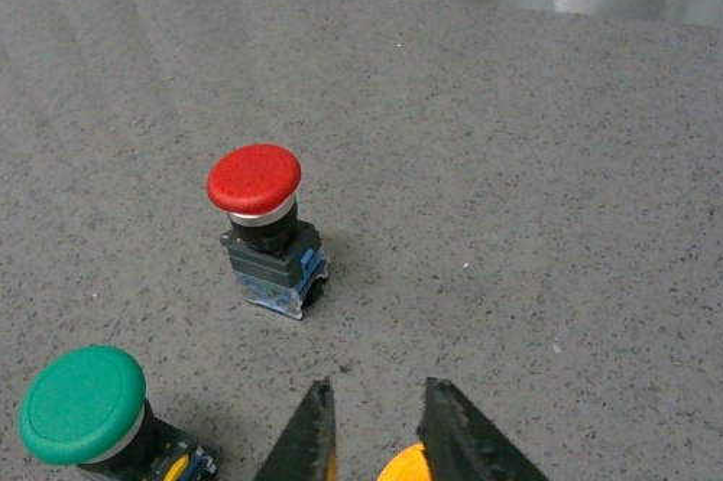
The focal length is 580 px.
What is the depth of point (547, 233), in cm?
28.6
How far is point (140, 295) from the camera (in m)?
0.290
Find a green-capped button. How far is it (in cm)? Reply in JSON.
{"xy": [86, 399], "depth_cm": 16.5}
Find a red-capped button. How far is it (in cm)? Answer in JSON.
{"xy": [256, 178], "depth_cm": 22.3}
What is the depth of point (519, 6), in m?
0.473
